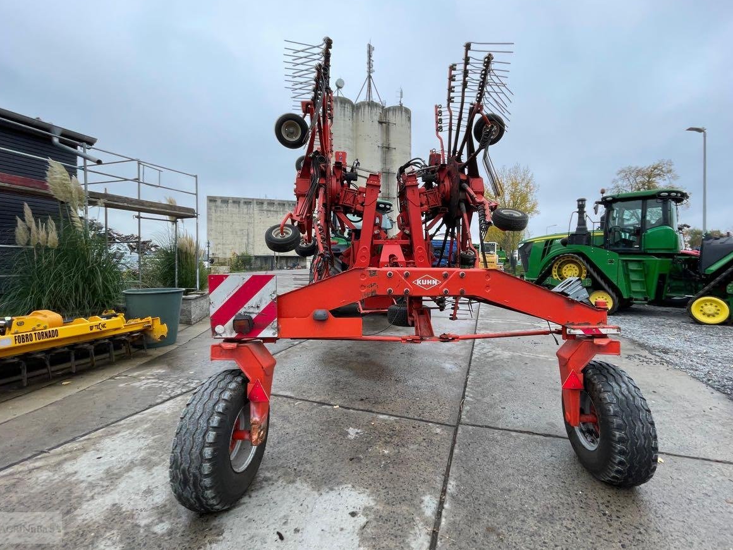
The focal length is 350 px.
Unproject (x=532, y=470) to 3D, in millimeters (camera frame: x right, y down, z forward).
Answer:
(1066, 1240, 2218)

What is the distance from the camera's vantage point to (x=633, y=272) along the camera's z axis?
321 inches

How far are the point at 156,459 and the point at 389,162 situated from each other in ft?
76.4

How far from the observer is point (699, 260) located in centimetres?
736

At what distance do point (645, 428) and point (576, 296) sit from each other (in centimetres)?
85

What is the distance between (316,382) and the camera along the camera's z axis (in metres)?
3.82

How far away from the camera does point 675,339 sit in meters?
5.77

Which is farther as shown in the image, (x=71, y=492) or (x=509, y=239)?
(x=509, y=239)

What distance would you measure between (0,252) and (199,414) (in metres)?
6.98

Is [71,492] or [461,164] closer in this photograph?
[71,492]

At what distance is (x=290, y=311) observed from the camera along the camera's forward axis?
2074 millimetres

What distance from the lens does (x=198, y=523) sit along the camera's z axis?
6.02 ft

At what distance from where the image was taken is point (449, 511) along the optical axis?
1.89m

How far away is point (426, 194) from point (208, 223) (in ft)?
138

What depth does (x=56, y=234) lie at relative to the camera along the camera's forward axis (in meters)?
5.35

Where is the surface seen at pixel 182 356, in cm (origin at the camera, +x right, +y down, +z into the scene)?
(-254, 111, 496)

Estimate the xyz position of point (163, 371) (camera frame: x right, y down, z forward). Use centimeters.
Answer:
(-242, 114, 429)

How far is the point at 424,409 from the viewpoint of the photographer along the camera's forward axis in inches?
123

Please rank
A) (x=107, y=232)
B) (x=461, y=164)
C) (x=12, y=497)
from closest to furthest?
(x=12, y=497) < (x=461, y=164) < (x=107, y=232)

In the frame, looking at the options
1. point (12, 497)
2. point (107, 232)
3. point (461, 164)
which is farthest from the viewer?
point (107, 232)

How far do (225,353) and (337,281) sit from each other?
0.73m

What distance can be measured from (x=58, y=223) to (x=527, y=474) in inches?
333

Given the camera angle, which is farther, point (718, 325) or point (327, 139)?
point (718, 325)
